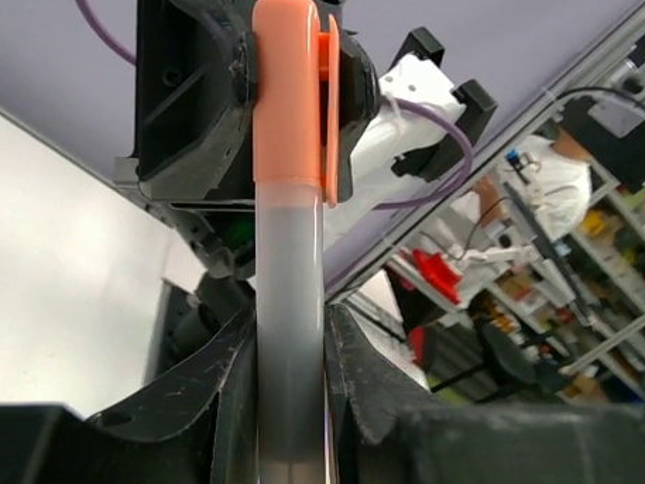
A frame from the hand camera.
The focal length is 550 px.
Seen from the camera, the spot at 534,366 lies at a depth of 2551 mm.
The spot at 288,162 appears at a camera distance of 122 mm.
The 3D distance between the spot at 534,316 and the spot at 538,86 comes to 4082 mm.
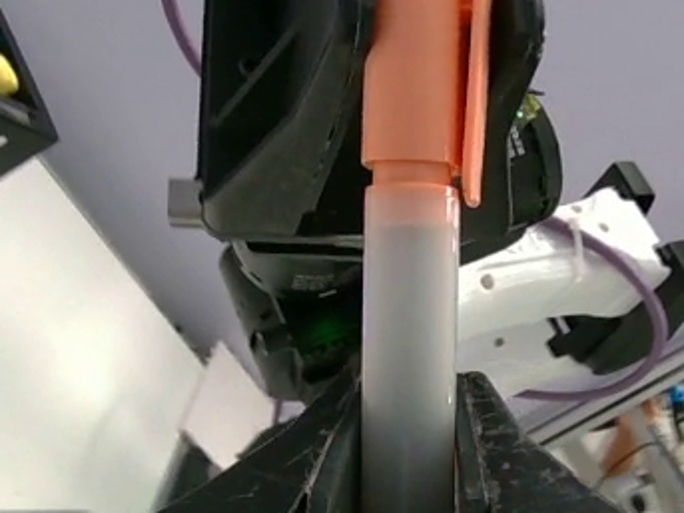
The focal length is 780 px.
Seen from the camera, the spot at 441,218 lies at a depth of 120 mm.
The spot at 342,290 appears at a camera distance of 311 mm.
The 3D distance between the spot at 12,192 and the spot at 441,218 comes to 646 mm.
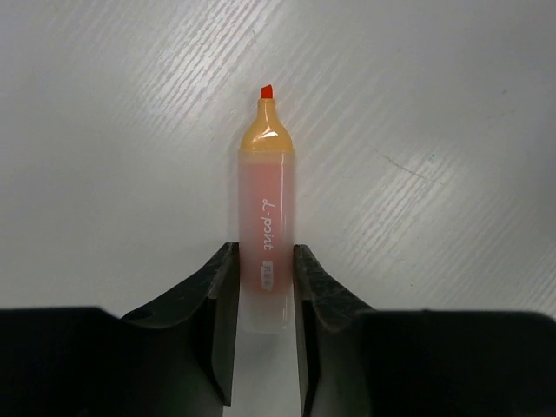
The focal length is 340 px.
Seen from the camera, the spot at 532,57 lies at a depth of 154 mm.
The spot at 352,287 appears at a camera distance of 159 mm.
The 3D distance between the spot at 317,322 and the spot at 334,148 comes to 99 mm.
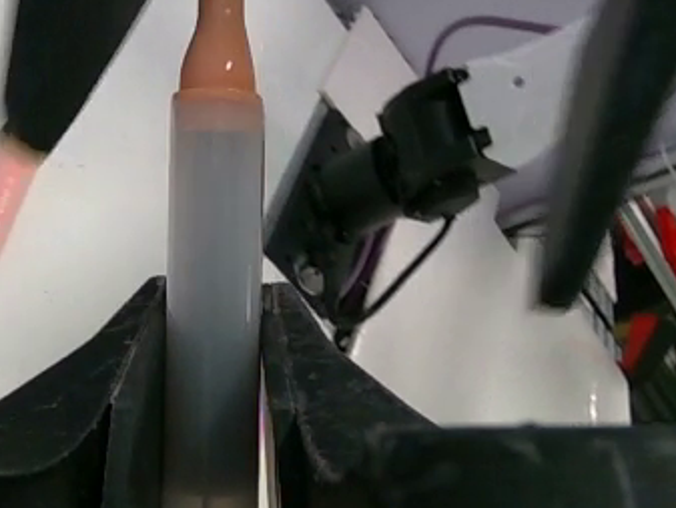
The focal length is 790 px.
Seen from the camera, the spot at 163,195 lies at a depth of 463 mm.
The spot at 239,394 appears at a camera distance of 115 mm.
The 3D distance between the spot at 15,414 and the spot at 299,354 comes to 38 mm.
